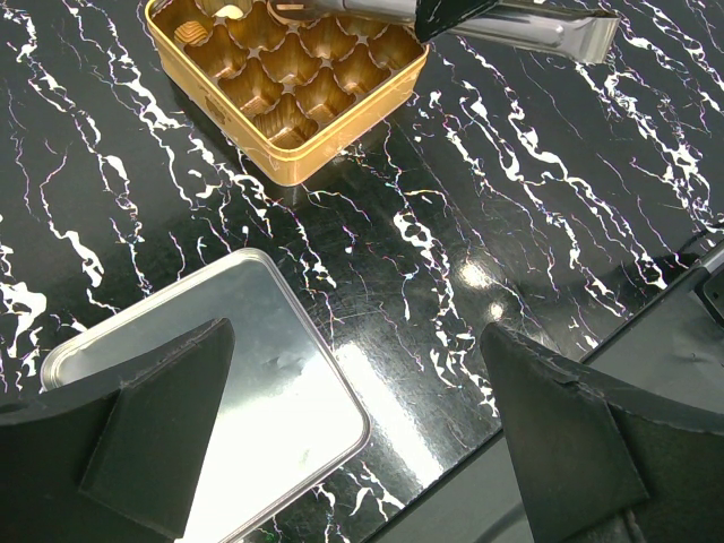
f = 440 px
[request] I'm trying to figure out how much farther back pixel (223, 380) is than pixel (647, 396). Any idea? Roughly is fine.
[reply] 55 mm
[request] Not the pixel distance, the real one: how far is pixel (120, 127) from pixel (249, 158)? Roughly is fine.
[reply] 114 mm
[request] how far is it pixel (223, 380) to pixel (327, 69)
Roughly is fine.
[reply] 310 mm
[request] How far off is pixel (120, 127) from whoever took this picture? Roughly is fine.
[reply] 382 mm
